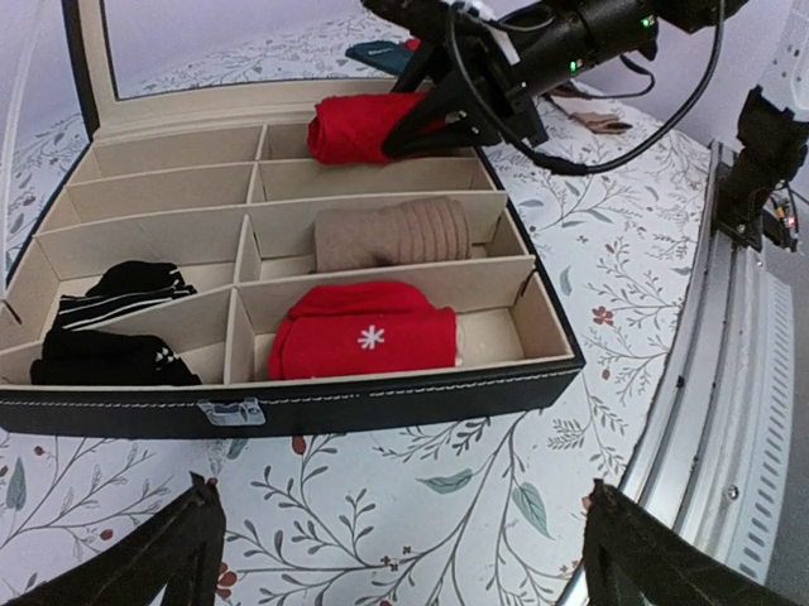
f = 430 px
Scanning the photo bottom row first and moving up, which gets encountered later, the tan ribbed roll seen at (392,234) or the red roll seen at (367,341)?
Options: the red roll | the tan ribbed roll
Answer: the tan ribbed roll
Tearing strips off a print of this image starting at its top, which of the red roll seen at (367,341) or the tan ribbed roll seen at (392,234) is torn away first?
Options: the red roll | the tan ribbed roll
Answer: the tan ribbed roll
